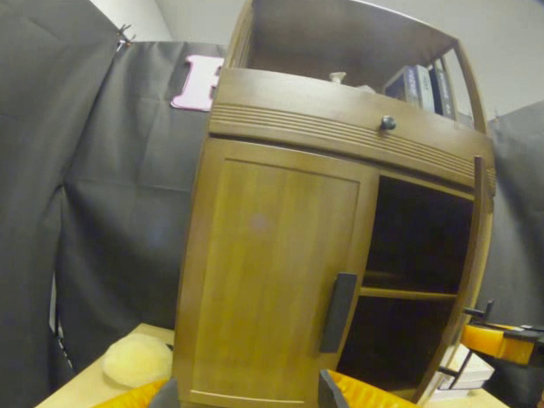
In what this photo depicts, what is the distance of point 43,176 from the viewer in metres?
0.720

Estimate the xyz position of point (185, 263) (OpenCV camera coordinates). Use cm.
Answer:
(-13.3, 10.3, 40.9)

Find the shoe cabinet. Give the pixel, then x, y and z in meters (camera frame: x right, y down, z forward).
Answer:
[265,269], at (-0.009, 0.115, 0.421)

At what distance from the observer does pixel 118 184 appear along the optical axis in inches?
36.78

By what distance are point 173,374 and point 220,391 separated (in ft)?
0.318

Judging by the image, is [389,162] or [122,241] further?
[122,241]

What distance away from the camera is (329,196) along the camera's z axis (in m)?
0.441

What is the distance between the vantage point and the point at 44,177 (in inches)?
28.54

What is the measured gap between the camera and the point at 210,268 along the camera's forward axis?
41.2cm

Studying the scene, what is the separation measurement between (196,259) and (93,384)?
50.4 cm

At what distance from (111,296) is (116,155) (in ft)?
2.028

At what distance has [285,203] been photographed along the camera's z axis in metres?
0.432

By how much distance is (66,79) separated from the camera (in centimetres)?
77.2

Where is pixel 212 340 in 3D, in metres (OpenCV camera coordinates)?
(-0.096, 0.255, 0.407)

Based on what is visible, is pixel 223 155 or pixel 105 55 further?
pixel 105 55

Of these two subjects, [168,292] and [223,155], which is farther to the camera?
[168,292]

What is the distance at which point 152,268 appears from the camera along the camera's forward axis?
92.7 centimetres

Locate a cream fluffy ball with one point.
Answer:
[136, 359]

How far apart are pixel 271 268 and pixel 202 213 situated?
143 millimetres
